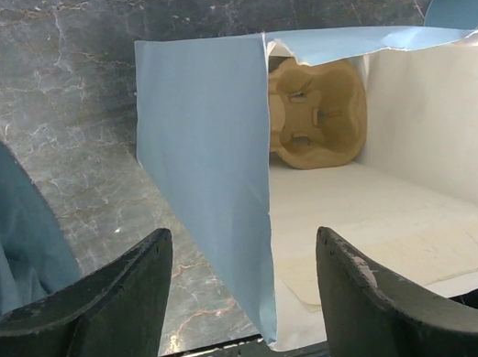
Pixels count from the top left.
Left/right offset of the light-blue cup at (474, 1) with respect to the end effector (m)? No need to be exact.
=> 0.24 m right, approximately.
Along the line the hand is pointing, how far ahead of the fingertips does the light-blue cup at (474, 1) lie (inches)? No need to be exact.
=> Around 13 in to go.
